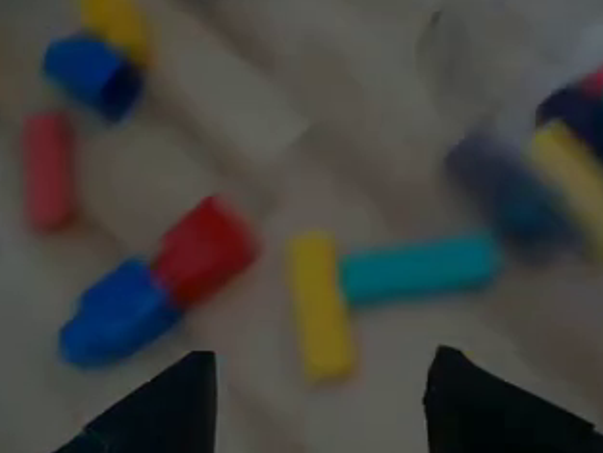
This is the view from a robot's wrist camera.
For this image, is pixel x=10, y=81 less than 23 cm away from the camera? No
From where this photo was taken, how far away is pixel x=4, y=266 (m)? 0.358
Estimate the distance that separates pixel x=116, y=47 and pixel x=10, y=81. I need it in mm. 89
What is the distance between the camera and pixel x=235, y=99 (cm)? 38.7
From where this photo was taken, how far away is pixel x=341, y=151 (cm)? 36.3
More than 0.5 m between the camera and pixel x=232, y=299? No
